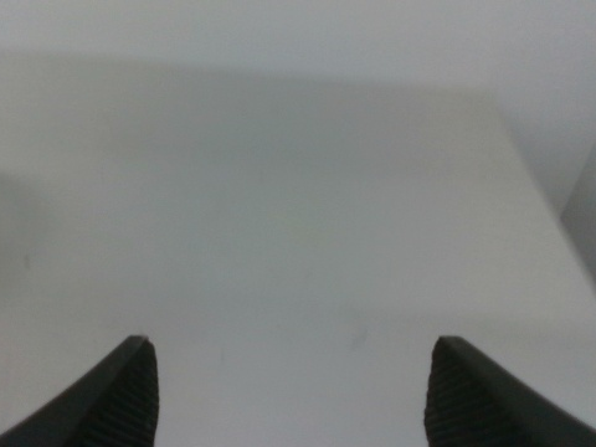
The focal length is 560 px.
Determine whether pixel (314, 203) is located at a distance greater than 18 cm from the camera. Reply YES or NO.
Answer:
YES
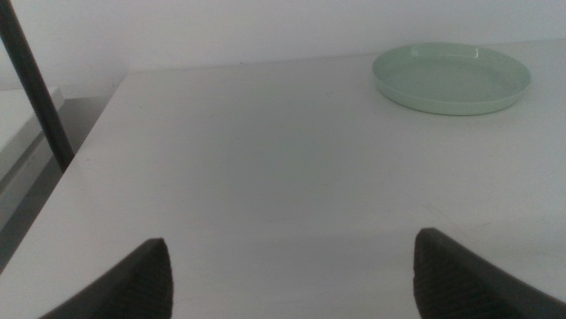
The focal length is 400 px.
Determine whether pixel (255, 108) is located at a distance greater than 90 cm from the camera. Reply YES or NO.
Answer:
NO
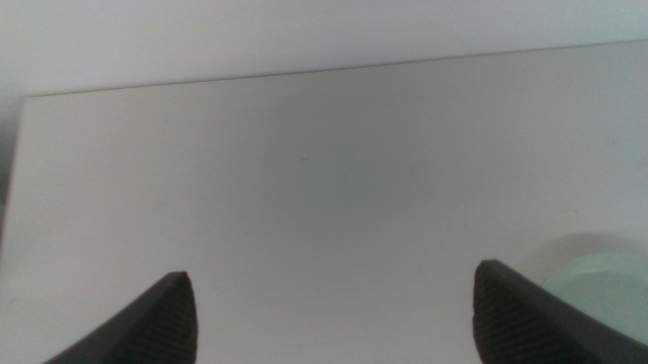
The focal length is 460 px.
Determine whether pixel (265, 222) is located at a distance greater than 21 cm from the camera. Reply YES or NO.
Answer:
YES
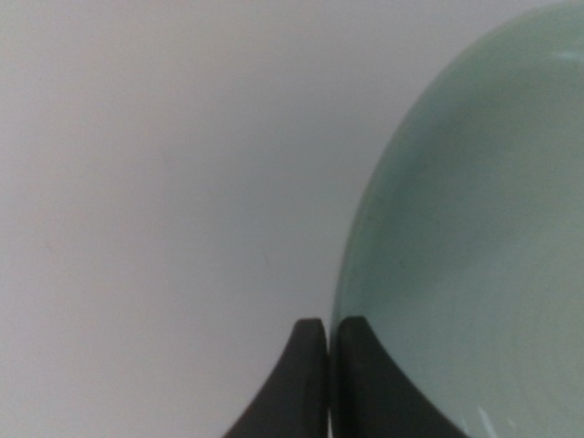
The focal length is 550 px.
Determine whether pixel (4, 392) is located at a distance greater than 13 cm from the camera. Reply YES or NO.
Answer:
YES
